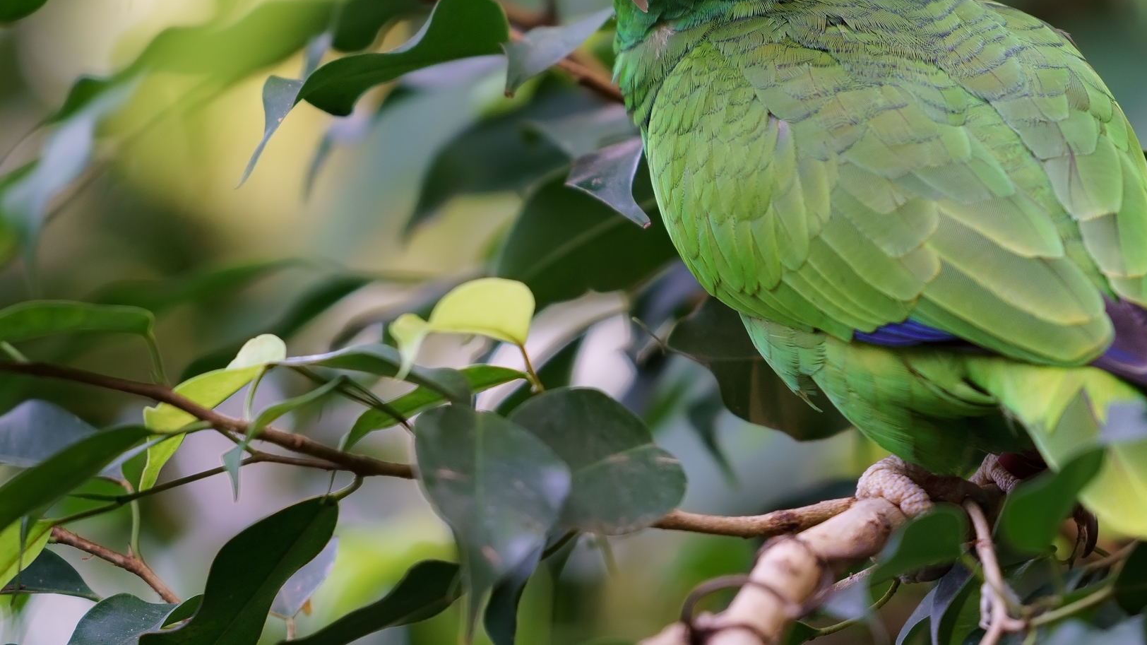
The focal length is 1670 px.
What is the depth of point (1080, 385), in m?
0.383
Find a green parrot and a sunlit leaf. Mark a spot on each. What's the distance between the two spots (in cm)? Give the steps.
Green parrot: pixel (886, 169), depth ~ 42.6 cm
Sunlit leaf: pixel (423, 49), depth ~ 45.2 cm
Gap in the image plane ~ 12.7 cm
Depth gap = 45.2 - 42.6 = 2.6 cm
Total distance = sqrt(gap in the image plane**2 + depth gap**2) = sqrt(12.7**2 + 2.6**2) = 13.0 cm
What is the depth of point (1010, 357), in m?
0.394
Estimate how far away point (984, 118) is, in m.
0.436
